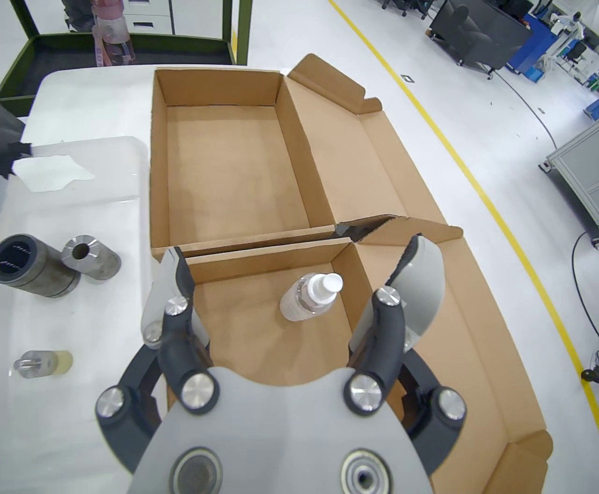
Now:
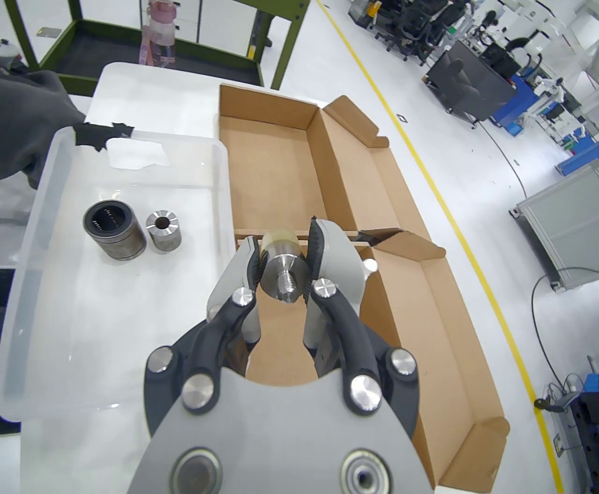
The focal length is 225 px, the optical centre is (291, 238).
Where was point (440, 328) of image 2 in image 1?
[461, 329]
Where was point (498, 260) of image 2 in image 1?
[532, 223]
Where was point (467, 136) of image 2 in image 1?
[484, 88]
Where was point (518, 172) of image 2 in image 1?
[545, 121]
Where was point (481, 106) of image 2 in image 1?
[495, 53]
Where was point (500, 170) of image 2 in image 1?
[525, 122]
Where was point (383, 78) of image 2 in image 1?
[380, 38]
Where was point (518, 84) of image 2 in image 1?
[532, 24]
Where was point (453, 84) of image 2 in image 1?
[461, 33]
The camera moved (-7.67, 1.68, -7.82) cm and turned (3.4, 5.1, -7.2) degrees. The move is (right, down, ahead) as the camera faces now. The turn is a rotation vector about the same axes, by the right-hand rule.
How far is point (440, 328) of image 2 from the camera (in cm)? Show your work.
In image 1: (461, 329)
Lens distortion: too large to triangulate
Estimated depth ≈ 41.5 cm
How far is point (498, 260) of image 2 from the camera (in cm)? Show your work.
In image 1: (532, 223)
Lens distortion: too large to triangulate
Estimated depth ≈ 174.8 cm
